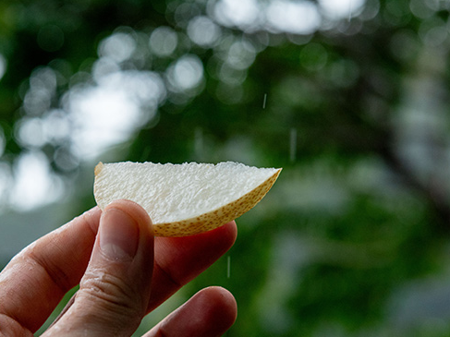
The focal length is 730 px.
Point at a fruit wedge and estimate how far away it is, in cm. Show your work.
Position in the image: (185, 191)
Opposite edges: (94, 189), (264, 195)
Apparent size = √((264 − 94)² + (195 − 189)²) = 170 px
Physical size ≈ 6.7 cm
Distance = focal length × physical size / apparent size = 730 × 6.7 / 170 = 28.8 cm
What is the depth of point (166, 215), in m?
0.278
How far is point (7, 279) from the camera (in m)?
0.321
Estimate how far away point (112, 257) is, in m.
0.255
